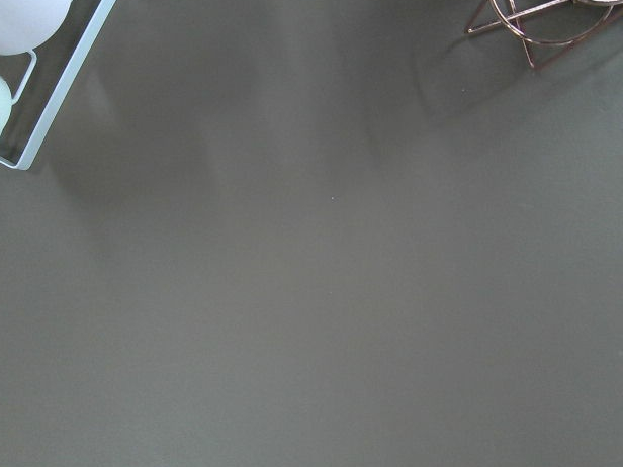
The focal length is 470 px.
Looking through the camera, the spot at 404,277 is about 364 mm away.
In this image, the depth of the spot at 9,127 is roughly 369 mm.
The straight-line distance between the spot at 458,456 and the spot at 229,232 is 250 mm.
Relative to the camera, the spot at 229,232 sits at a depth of 366 mm.
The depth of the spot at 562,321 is 362 mm.
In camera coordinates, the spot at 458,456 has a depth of 363 mm.
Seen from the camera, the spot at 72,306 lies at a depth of 368 mm.
